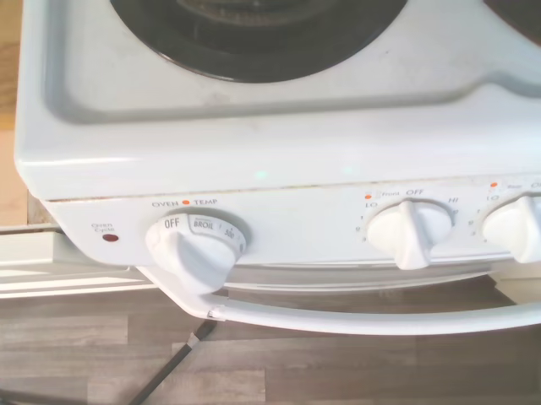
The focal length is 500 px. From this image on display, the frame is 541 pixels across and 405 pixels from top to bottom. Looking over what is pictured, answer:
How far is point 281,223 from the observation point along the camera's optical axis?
12.31 inches

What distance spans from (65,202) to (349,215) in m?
0.165

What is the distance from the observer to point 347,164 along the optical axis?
0.269 metres

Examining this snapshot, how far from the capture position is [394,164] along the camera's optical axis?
10.65 inches

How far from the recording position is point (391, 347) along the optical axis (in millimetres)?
1180

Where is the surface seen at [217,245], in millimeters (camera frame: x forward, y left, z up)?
(298, 35, -23)

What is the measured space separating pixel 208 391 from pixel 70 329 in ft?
1.191

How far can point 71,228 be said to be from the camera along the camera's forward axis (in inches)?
12.16

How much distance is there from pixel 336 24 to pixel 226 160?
9.7 centimetres

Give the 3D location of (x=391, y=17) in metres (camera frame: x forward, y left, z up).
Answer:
(0.279, -0.062, 0.103)

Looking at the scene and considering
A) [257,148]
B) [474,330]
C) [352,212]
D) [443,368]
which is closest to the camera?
[257,148]

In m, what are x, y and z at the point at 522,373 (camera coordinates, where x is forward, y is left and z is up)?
(1.166, -0.559, -0.384)

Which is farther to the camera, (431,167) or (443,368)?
(443,368)

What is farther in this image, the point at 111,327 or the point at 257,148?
the point at 111,327

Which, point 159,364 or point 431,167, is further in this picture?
point 159,364

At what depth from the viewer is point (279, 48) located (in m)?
0.278

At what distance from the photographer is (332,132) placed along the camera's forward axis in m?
0.262

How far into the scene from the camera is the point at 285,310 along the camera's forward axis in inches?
15.85

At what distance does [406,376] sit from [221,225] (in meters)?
1.007

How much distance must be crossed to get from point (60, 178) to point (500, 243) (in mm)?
264

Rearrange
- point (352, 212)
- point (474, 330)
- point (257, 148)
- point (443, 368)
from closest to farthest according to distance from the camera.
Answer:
point (257, 148)
point (352, 212)
point (474, 330)
point (443, 368)

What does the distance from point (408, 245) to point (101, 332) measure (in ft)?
3.555

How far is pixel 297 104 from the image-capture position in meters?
0.278
